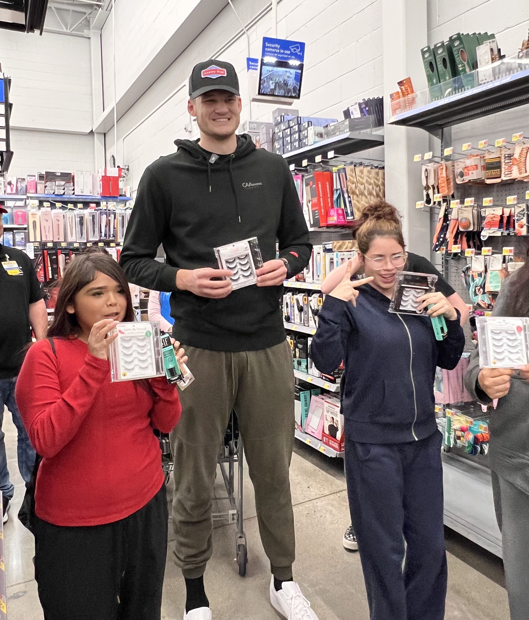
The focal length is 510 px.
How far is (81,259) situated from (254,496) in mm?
2006

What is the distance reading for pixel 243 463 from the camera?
3430 mm

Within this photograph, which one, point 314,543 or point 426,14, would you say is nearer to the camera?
point 314,543

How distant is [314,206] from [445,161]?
3.27ft

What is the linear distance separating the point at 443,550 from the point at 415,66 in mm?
2804

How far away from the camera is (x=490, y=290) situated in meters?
2.71

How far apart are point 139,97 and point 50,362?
30.0ft

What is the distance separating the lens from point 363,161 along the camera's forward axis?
4086mm

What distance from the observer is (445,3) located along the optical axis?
10.5 ft

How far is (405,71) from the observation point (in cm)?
317

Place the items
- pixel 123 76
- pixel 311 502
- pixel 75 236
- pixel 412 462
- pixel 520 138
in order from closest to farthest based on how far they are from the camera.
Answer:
pixel 412 462
pixel 520 138
pixel 311 502
pixel 75 236
pixel 123 76

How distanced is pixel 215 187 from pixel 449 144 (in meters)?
2.07

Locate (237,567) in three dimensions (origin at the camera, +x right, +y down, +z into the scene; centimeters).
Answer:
(-14, 127, 251)

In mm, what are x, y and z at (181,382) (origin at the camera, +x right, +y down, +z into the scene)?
(-214, 187, 1306)

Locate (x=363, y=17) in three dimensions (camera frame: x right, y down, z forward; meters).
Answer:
(0.76, -2.25, 3.90)

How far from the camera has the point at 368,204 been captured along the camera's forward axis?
3490 millimetres

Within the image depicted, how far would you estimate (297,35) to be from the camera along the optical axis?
4781mm

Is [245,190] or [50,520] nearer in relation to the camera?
[50,520]

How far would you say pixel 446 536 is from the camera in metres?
2.77

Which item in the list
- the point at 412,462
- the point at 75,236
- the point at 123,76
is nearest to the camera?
the point at 412,462

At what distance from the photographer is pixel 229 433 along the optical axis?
105 inches

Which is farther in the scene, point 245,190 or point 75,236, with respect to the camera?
point 75,236

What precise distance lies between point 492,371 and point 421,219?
2111mm
